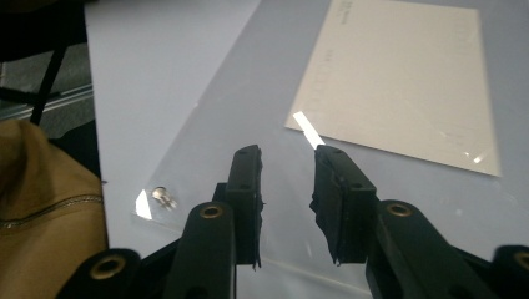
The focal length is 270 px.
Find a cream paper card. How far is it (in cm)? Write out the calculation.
Position in the image: (404, 80)
Endpoints: (312, 53), (488, 93)
Size in the image = sqrt((488 - 312)^2 + (93 - 53)^2) = 180 px
True size ≈ 13.6 cm
Depth = focal length * true size / size in the image = 270 * 13.6 / 180 = 20.4 cm
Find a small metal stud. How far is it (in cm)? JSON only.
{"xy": [164, 198], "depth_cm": 17.0}
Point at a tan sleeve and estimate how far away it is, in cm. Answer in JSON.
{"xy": [43, 187], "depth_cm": 21.9}
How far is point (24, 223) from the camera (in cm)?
20.0
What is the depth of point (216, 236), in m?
0.061
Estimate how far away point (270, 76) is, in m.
0.223
